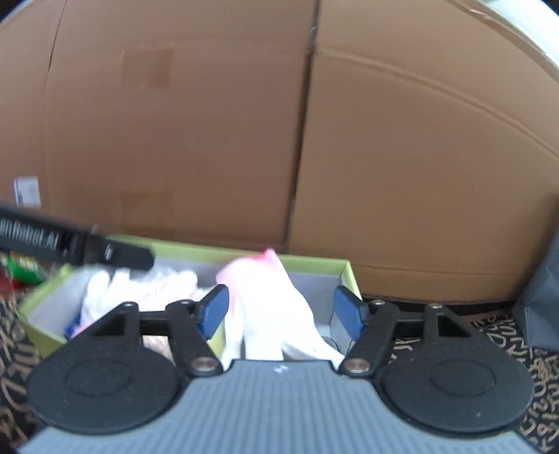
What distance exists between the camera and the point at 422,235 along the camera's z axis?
0.278 meters

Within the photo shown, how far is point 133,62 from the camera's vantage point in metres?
0.207

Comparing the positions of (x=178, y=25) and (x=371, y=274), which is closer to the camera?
(x=178, y=25)

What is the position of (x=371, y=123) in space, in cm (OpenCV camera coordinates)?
(9.1, -10.3, 23.5)

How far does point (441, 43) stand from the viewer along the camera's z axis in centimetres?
19.6

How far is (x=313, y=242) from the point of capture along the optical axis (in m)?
0.282

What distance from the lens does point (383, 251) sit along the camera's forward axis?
11.24 inches

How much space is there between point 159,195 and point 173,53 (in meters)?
0.157

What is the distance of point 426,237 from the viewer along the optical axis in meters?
0.278

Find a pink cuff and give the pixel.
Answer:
(269, 307)

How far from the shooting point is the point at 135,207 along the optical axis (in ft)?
0.877

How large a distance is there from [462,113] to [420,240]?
16.2 centimetres

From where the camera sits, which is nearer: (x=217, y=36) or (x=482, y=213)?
(x=217, y=36)

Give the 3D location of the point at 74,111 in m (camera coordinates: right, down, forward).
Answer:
(-0.251, -0.139, 0.219)

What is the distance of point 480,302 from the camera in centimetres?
32.0

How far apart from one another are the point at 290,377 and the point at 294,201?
0.733 feet

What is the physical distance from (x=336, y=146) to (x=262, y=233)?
0.122m

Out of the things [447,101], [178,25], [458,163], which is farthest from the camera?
[458,163]
